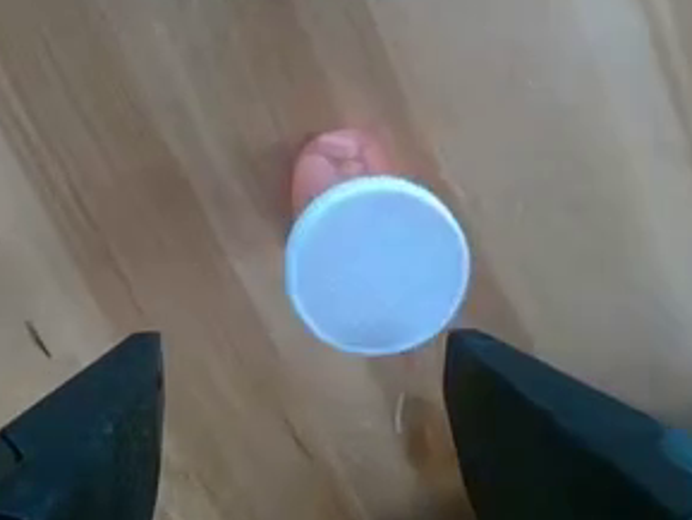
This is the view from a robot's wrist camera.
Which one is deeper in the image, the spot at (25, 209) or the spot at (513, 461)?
the spot at (25, 209)
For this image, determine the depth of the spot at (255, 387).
approx. 7.4 inches
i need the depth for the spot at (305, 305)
approx. 4.5 inches
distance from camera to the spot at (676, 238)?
approx. 7.3 inches
